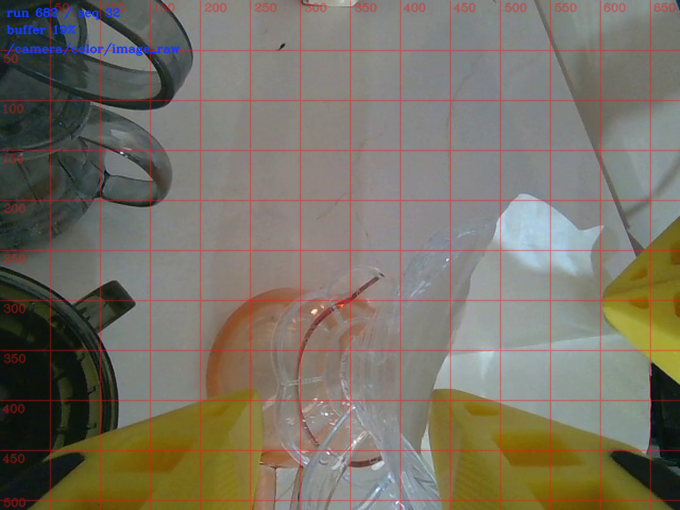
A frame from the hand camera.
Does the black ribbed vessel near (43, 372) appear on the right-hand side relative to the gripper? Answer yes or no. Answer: No.
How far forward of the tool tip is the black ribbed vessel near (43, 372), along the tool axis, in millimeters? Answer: Around 54 millimetres.
